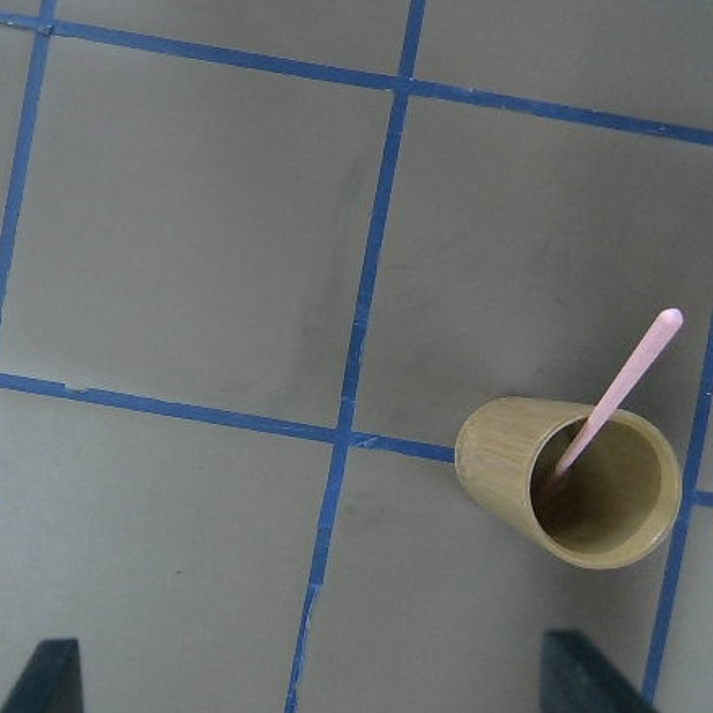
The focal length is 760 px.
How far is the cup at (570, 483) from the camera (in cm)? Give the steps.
True size ≈ 13.9 cm
Edges: (455, 464), (680, 502)
Size in pixels = √((680 − 455)² + (502 − 464)²) = 228 px
Distance from the camera = focal length × true size ÷ size in pixels = 760 × 13.9 ÷ 228 = 46.3 cm
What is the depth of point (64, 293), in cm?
50.5
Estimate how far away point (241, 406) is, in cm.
50.7
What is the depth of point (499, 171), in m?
0.499
